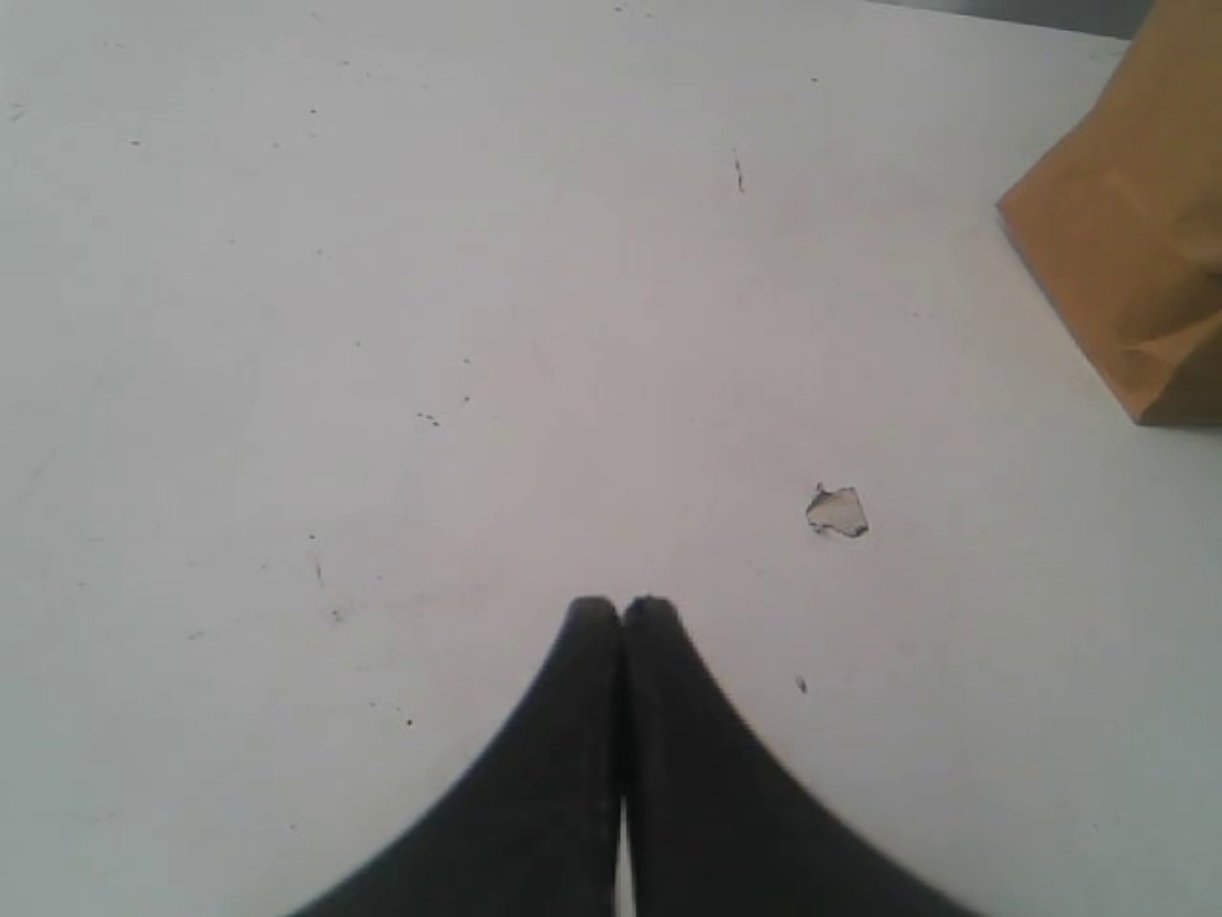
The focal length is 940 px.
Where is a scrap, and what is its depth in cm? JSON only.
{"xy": [835, 509], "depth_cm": 31.6}
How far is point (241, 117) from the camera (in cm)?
44.5
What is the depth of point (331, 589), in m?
0.27
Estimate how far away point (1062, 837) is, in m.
0.24
